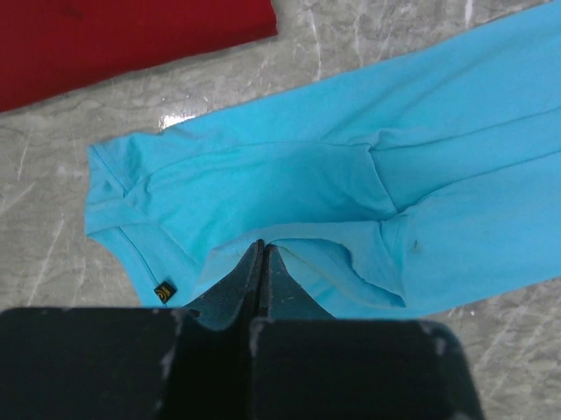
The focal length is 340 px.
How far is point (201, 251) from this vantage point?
0.30 meters

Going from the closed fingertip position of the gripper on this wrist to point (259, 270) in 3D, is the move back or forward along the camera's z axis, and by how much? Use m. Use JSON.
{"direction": "back", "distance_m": 0.039}

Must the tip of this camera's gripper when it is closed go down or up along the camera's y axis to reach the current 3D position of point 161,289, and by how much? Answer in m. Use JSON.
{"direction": "down", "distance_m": 0.051}

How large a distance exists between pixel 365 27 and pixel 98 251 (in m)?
0.30

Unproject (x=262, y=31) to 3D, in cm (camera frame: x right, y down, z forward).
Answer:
(-1.3, -13.8, 25.8)

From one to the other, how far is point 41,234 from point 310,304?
1.035ft

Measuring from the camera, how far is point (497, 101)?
0.28 metres

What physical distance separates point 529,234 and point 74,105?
0.41 meters

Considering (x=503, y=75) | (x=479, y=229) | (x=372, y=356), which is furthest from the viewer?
(x=479, y=229)

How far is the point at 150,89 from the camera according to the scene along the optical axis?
0.935 ft

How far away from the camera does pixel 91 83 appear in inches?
10.84

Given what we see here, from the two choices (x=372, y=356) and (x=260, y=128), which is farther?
(x=260, y=128)

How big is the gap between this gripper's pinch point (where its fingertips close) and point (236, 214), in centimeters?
15.1

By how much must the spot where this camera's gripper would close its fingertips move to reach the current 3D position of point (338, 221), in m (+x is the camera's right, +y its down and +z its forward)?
(0.057, -0.009, 0.148)

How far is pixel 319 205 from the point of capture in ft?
0.97

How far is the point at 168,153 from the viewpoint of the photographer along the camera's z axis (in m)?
0.28

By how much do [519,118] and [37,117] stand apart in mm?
407

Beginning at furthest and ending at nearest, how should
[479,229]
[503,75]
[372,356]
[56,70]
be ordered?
1. [479,229]
2. [503,75]
3. [56,70]
4. [372,356]

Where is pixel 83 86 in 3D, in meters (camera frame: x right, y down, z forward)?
(-0.160, -0.103, 0.277)

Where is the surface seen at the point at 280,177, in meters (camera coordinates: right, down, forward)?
(0.001, -0.030, 0.290)

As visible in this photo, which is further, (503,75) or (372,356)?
(503,75)

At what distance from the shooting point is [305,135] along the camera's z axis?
0.28 meters

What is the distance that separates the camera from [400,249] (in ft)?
0.98

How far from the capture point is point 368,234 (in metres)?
0.28

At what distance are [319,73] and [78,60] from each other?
184mm

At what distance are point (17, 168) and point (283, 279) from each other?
30.8 cm
